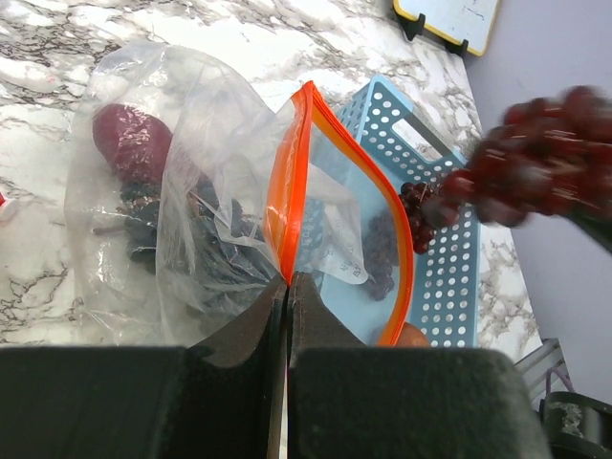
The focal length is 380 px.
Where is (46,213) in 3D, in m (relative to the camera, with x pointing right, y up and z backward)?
(-0.176, 0.014, -0.247)

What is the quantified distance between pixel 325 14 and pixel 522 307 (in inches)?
22.67

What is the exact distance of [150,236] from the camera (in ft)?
0.834

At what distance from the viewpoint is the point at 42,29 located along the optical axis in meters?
0.273

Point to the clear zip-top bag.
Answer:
(220, 191)

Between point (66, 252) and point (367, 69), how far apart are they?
0.445 metres

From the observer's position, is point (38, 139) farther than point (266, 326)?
Yes

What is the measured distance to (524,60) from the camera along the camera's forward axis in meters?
0.708

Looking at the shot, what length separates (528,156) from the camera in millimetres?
183

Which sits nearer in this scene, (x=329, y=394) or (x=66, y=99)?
(x=329, y=394)

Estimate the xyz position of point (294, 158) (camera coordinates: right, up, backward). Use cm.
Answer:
(-0.6, 2.7, -13.5)

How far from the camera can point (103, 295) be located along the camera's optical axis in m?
0.257

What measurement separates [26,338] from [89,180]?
10.8cm

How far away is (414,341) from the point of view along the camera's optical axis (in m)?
0.371

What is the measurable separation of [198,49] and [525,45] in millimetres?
652

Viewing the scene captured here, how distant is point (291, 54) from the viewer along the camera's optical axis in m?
0.435

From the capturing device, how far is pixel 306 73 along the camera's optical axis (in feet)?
1.458

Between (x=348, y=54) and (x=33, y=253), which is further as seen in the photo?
(x=348, y=54)

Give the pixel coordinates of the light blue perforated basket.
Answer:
[449, 277]
